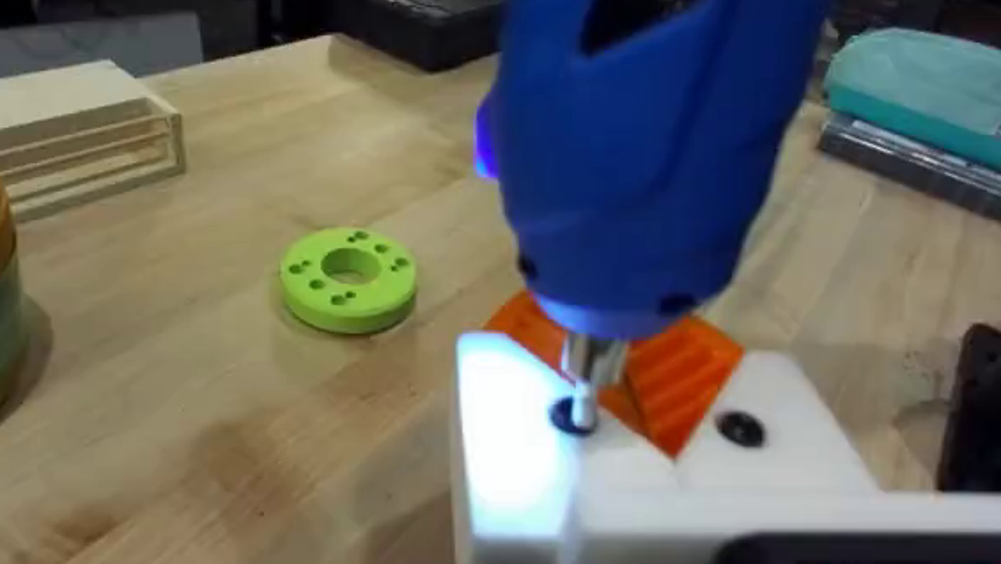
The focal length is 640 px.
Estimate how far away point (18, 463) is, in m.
0.30
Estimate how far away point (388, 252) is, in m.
0.43
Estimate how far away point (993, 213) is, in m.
0.64
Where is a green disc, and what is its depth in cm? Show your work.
Position in the image: (349, 270)
Edges: (282, 280), (415, 280)
Size in the image = 415 − 282 = 133 px
Real size ≈ 8.3 cm
Depth = focal length × real size ÷ size in the image = 640 × 8.3 ÷ 133 = 39.9 cm
